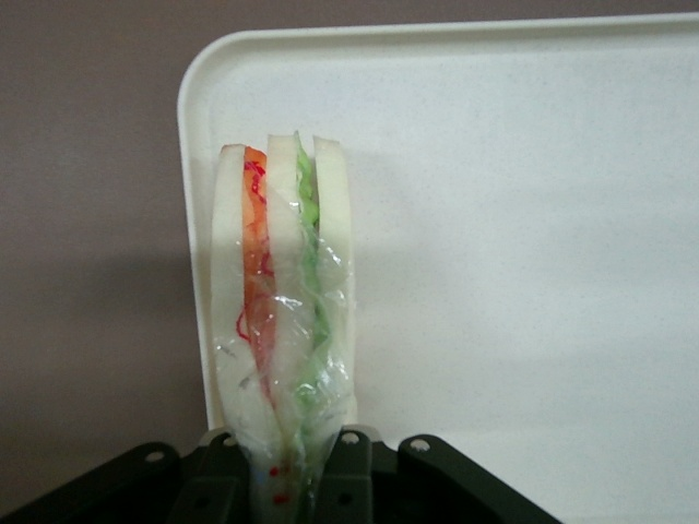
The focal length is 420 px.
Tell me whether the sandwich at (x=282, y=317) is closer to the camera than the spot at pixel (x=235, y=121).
Yes
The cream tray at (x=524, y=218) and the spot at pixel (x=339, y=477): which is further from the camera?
The cream tray at (x=524, y=218)
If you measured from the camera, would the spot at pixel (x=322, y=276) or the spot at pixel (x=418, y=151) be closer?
The spot at pixel (x=322, y=276)
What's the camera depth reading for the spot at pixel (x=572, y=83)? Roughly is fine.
Approx. 198 mm
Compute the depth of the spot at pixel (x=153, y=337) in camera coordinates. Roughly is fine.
Approx. 213 mm
